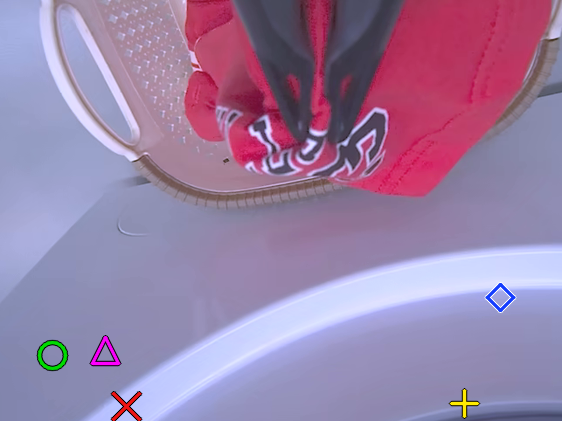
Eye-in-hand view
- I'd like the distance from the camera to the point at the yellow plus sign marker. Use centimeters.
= 17.9
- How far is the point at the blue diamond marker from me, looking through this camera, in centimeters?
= 20.4
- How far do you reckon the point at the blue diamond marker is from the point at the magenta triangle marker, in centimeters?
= 20.1
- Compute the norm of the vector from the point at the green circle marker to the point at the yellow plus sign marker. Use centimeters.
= 20.6
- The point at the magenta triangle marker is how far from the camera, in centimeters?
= 23.3
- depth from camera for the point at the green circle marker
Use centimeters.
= 24.0
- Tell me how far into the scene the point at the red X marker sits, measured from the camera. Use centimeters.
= 20.2
